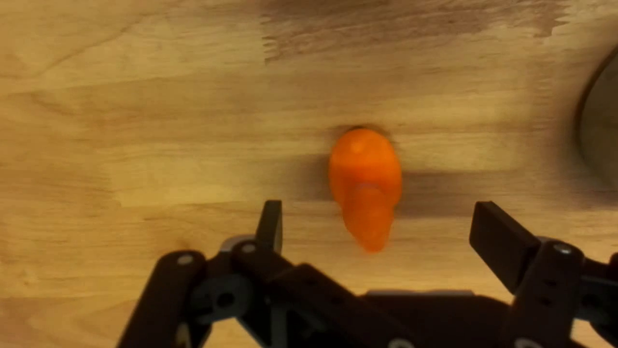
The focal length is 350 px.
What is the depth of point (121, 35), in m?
0.18
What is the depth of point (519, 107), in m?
0.17
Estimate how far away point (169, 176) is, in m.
0.21
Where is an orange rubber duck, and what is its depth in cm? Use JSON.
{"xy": [365, 164], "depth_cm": 17.2}
